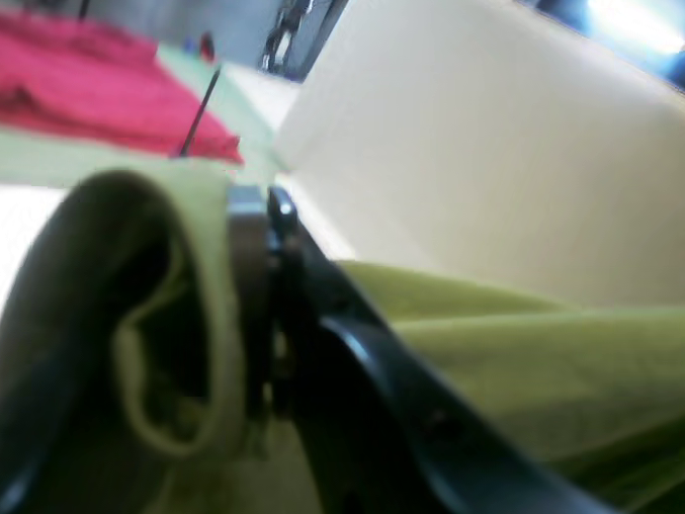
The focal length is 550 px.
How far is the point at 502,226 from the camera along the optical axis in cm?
81.0

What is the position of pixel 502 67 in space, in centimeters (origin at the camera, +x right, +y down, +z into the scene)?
(21.2, -26.0, 80.4)

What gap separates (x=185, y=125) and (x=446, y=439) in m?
0.96

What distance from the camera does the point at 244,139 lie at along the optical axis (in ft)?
3.44

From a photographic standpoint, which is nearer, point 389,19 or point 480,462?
point 480,462

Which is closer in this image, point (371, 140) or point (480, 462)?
point (480, 462)

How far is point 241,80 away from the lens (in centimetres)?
128.3

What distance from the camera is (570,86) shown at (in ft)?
2.46

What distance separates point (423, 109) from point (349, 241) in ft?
0.80

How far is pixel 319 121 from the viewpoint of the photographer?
3.298 feet

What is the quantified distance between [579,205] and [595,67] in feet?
0.55

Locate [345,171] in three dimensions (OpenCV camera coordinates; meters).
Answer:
(0.001, -0.148, 0.970)

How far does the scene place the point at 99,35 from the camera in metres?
1.04

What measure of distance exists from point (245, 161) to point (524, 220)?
46.9cm

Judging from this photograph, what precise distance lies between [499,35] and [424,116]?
14.6cm

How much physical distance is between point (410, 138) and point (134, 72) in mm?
535

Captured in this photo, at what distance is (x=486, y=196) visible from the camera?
2.696ft

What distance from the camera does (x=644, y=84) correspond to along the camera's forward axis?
70.5 centimetres

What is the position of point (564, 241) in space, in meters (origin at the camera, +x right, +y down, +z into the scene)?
(0.273, -0.020, 0.764)

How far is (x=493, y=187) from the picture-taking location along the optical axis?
815mm
